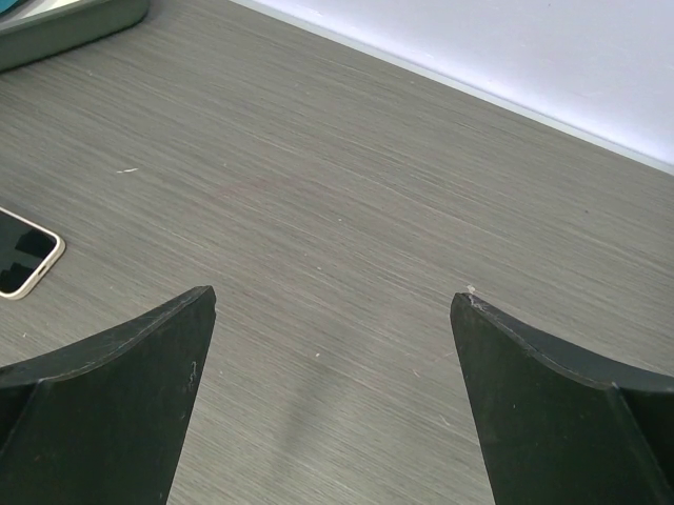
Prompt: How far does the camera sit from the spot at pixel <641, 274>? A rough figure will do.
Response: 45 cm

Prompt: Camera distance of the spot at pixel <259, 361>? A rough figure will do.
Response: 39 cm

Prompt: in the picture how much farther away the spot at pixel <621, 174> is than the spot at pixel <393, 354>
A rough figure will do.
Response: 12 cm

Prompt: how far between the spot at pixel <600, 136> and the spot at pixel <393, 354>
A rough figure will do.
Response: 43 cm

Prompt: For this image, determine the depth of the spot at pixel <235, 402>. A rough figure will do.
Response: 37 cm

